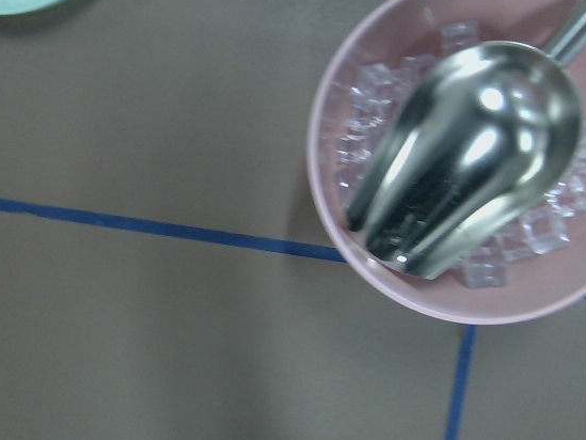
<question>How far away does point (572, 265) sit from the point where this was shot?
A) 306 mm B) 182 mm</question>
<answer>A</answer>
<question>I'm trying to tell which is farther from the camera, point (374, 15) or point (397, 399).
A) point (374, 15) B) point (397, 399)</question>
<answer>B</answer>
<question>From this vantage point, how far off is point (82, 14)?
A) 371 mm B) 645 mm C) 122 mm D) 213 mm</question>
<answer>A</answer>
